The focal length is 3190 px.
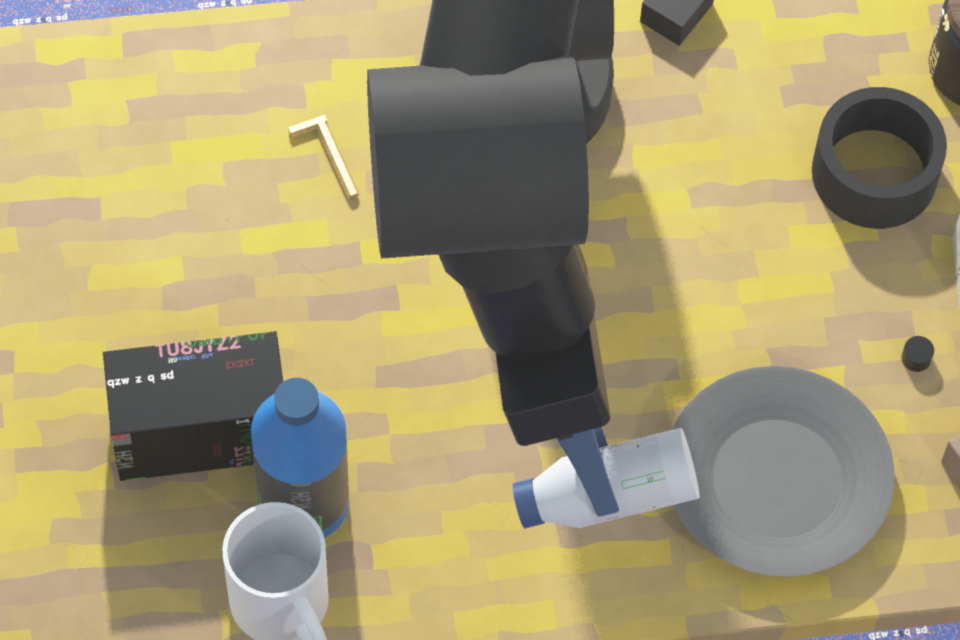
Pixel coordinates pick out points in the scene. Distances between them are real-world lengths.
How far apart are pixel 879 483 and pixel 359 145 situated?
0.474 metres

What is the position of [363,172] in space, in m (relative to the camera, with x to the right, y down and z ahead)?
(-0.088, -0.112, 2.417)

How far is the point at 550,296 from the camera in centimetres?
184.0

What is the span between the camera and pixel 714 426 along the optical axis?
231.7 cm

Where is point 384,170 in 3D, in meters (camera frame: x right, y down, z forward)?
(-0.052, -0.082, 1.742)

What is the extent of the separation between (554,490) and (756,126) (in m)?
0.540

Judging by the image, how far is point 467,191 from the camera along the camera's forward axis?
1.749m

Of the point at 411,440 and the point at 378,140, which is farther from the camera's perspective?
the point at 411,440

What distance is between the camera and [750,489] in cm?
230.2

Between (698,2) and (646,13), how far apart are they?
0.041m

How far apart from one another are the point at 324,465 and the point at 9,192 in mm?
391

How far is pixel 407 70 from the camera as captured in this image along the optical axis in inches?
70.00

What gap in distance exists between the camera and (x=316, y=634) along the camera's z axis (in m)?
2.172

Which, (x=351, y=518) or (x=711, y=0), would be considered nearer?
(x=351, y=518)

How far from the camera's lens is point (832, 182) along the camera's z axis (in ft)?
7.804

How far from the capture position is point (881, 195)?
2.363 meters

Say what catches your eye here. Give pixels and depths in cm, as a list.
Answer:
- cap (917,353): 234.1 cm
- plate (784,471): 230.8 cm

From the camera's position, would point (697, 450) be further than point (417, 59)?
No
